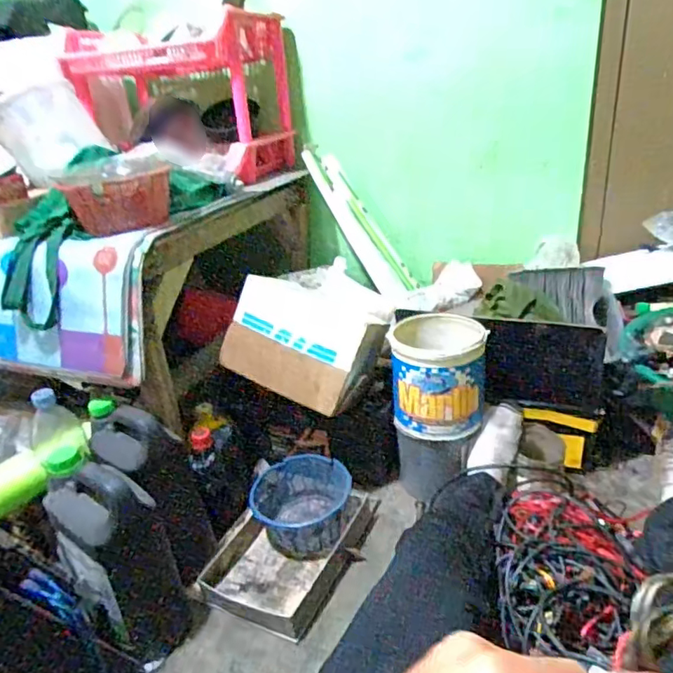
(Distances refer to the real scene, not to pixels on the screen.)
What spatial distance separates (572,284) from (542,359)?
190 mm

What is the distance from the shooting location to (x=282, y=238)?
139.3cm

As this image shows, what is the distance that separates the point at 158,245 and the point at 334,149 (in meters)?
0.660

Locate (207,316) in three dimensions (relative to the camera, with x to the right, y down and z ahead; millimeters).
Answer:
(-272, -42, 1140)

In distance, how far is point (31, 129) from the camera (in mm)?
1091

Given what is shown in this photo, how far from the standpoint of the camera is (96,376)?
0.998 m

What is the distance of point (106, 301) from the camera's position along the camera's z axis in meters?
0.893

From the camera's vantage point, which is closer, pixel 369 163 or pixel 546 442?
pixel 546 442

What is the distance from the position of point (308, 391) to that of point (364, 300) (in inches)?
17.22

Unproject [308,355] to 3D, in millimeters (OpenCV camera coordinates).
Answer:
(-54, 35, 1028)

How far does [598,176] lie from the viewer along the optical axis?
126.9 cm

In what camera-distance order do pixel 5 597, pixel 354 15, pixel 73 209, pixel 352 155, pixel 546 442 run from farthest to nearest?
1. pixel 352 155
2. pixel 354 15
3. pixel 546 442
4. pixel 73 209
5. pixel 5 597

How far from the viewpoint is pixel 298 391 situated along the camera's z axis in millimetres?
1028

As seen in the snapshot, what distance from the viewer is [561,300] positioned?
3.791 feet

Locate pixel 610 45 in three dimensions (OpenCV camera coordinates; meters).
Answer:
(0.582, -0.619, 1.153)

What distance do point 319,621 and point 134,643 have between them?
0.952 ft

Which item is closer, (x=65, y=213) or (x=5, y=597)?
(x=5, y=597)

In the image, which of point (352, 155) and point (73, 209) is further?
point (352, 155)

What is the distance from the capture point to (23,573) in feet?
2.348

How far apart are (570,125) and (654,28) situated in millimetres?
233

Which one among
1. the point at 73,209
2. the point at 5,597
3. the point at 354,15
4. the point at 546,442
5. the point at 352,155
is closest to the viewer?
the point at 5,597

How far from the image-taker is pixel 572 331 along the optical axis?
1.065 metres

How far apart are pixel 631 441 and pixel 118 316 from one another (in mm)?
1047
